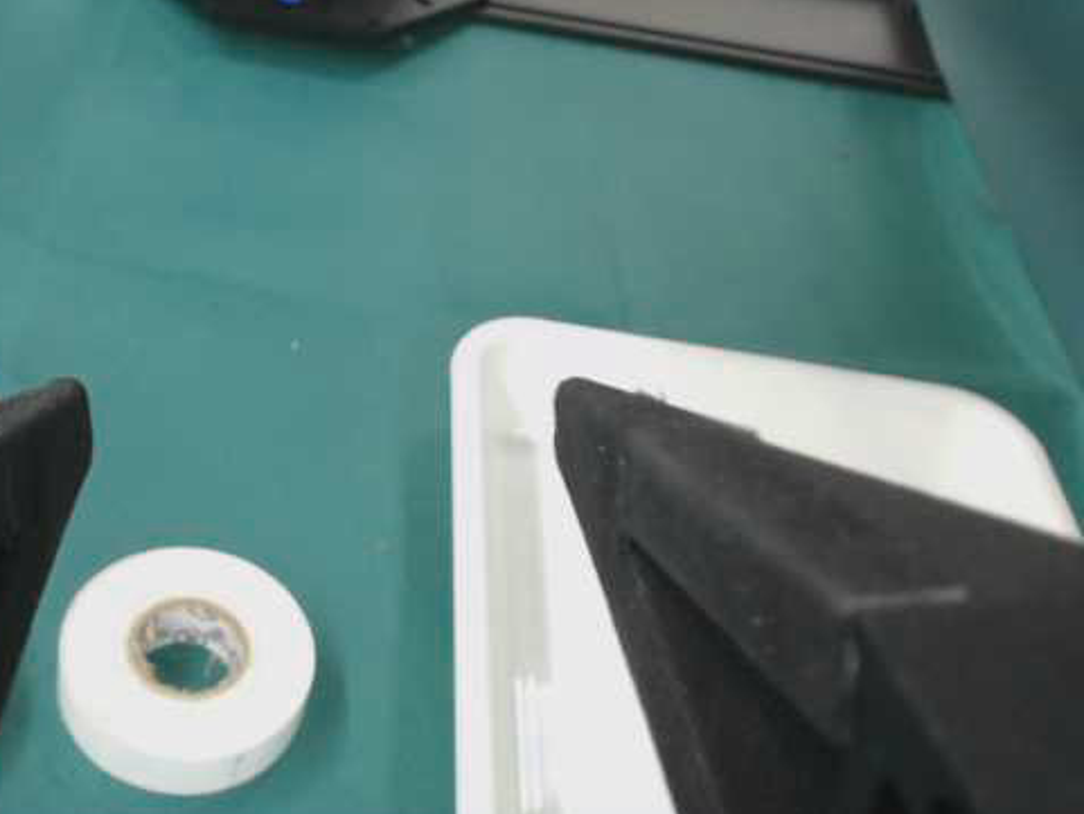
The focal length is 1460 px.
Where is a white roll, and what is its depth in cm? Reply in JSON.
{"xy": [161, 733], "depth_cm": 40.4}
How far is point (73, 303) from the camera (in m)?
0.554
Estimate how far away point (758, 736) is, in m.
0.120
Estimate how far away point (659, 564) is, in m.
0.129
